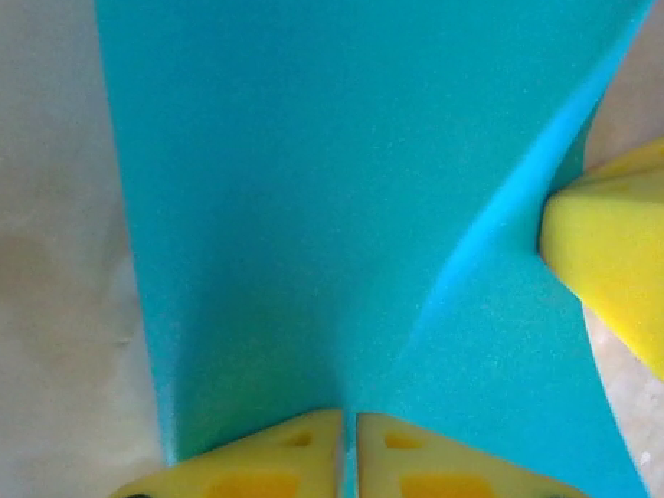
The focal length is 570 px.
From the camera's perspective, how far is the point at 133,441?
0.239ft

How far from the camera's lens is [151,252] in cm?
6.6

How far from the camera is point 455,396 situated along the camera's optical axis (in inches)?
4.39

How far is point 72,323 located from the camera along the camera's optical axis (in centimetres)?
6.4

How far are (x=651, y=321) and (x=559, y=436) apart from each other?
6.3cm

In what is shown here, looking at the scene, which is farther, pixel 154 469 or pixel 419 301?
pixel 419 301

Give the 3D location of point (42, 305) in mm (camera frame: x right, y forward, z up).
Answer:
(-31, 61, -6)

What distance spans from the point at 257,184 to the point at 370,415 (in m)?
0.041

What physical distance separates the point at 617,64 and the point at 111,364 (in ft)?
0.362

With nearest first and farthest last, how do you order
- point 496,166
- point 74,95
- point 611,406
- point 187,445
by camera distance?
1. point 74,95
2. point 187,445
3. point 496,166
4. point 611,406

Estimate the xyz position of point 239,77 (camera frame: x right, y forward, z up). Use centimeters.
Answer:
(-1.1, 6.5, 2.0)

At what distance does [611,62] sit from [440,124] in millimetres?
51

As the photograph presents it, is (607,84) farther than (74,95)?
Yes

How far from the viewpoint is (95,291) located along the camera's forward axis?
64 mm

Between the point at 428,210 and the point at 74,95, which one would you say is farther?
the point at 428,210

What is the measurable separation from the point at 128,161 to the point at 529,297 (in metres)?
0.087

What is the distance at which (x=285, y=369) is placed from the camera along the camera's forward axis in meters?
0.083

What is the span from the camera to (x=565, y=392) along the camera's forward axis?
14.0 centimetres

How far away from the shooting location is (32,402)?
0.209 ft

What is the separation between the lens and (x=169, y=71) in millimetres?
60

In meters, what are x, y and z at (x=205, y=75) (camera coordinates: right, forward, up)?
(-0.014, 0.062, 0.019)

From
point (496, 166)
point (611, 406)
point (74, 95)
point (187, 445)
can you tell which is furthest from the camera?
point (611, 406)
